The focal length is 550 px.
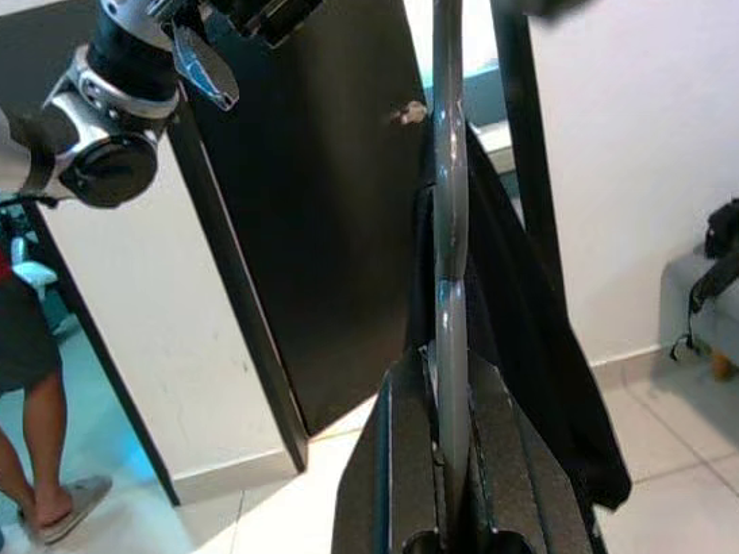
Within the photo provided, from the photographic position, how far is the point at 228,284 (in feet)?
4.063

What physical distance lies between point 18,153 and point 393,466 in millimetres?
346

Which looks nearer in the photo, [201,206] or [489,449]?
[489,449]

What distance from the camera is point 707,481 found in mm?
993

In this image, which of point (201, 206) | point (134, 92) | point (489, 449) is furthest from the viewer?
point (201, 206)

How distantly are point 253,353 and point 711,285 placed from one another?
999mm

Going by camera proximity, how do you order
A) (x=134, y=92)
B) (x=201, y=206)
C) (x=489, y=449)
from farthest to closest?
(x=201, y=206), (x=134, y=92), (x=489, y=449)

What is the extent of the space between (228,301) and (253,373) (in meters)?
0.185

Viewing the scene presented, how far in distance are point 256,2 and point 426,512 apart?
0.867ft

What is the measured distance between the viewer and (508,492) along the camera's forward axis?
0.220ft

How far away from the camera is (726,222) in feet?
3.577

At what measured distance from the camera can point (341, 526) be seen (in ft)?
0.227

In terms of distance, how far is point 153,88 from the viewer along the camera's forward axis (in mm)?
358

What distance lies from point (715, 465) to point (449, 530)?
120.7 cm

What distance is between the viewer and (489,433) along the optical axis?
0.075 m

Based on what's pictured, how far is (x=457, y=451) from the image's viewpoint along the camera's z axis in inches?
2.81

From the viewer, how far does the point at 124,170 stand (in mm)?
373

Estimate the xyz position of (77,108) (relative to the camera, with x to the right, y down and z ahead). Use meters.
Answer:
(-0.185, -0.106, 0.352)

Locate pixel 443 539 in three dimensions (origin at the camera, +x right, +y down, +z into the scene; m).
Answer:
(0.009, 0.031, 0.064)

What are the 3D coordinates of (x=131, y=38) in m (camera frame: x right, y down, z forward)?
(-0.142, -0.142, 0.332)

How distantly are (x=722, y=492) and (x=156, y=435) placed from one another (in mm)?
1221

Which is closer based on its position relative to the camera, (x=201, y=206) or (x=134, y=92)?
(x=134, y=92)
